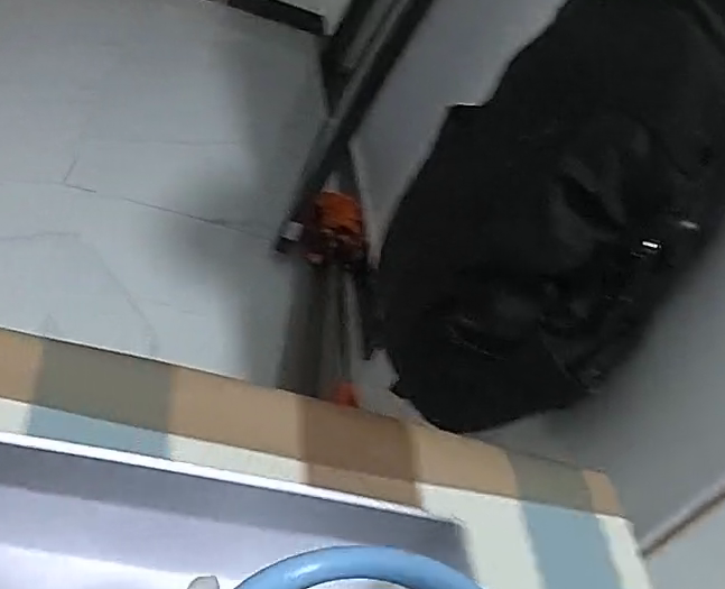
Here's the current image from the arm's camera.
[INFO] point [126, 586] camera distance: 22.0 centimeters
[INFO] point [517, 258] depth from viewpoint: 51.4 centimeters
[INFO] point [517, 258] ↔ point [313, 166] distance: 64.0 centimeters
